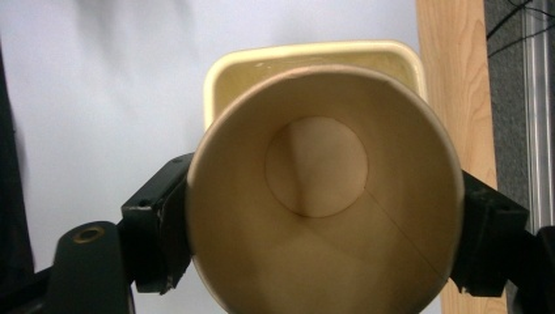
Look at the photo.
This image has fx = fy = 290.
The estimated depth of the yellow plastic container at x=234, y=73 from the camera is 21.1 centimetres.
